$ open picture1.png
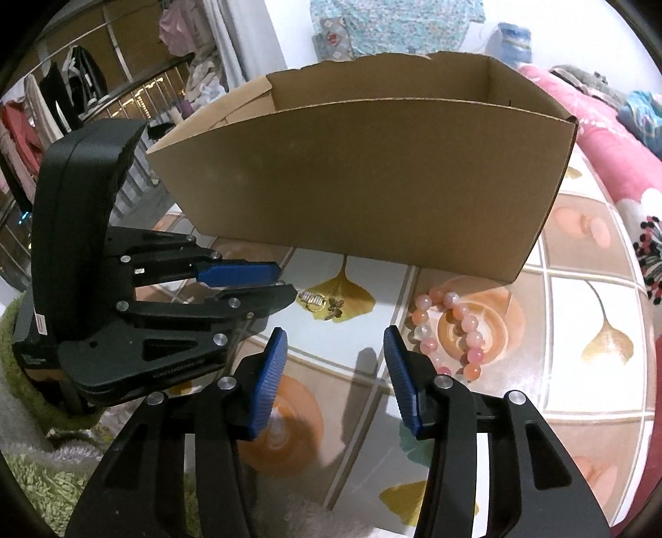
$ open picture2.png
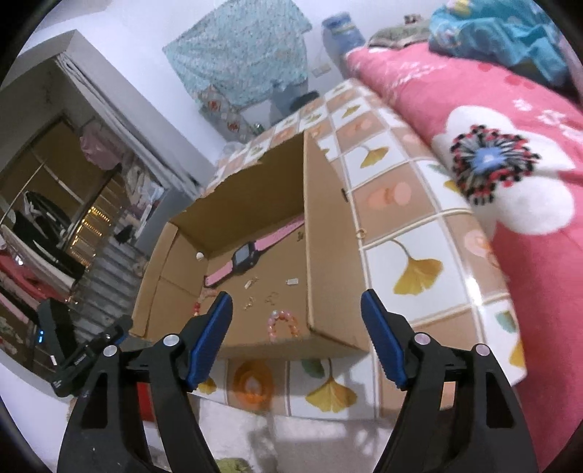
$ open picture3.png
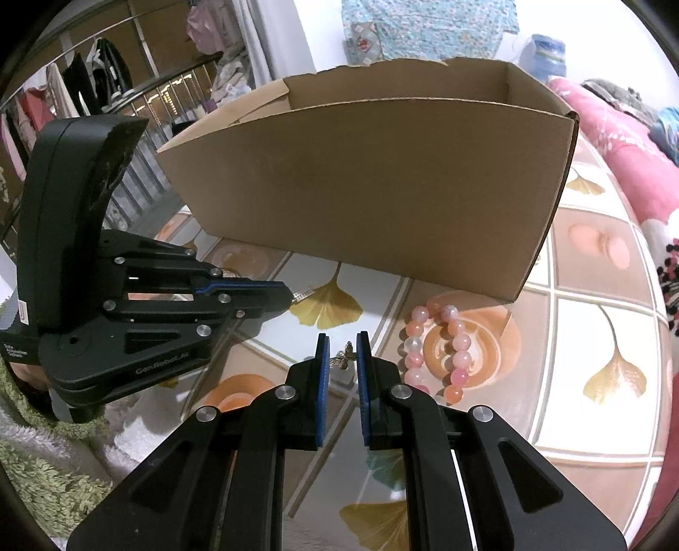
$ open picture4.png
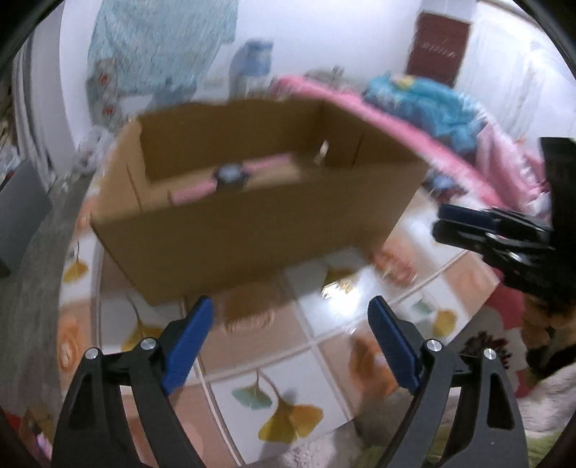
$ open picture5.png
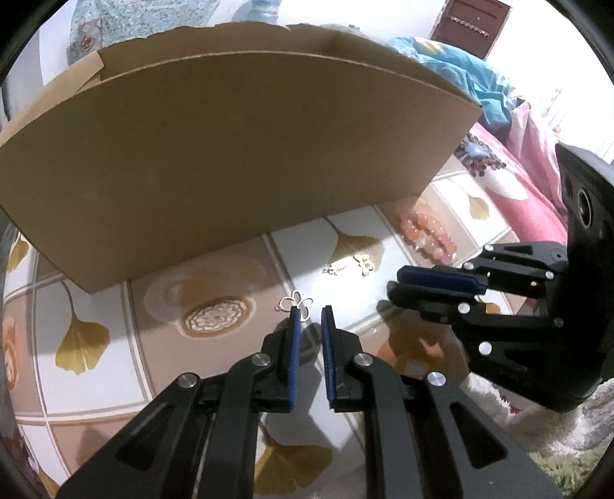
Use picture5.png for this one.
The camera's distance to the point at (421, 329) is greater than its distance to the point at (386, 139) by 28 millimetres.
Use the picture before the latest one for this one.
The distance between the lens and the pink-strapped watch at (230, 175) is 282 millimetres.
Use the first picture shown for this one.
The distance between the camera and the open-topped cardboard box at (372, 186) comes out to 121 millimetres.
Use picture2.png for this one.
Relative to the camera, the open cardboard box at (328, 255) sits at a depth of 157 millimetres.
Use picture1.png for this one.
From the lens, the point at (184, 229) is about 266 millimetres away.
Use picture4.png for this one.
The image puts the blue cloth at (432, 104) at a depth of 530 millimetres.
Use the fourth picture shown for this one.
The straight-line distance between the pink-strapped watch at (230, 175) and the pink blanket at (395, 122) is 605 millimetres.
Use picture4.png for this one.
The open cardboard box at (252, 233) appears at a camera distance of 153 millimetres.
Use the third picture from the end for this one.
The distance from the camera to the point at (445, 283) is 152 millimetres.
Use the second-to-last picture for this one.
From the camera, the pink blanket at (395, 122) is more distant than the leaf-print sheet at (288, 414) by 452 millimetres.
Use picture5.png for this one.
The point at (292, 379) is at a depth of 73 millimetres.
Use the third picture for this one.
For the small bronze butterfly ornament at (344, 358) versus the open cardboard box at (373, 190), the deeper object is the small bronze butterfly ornament.
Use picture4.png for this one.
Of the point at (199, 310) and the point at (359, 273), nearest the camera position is the point at (199, 310).
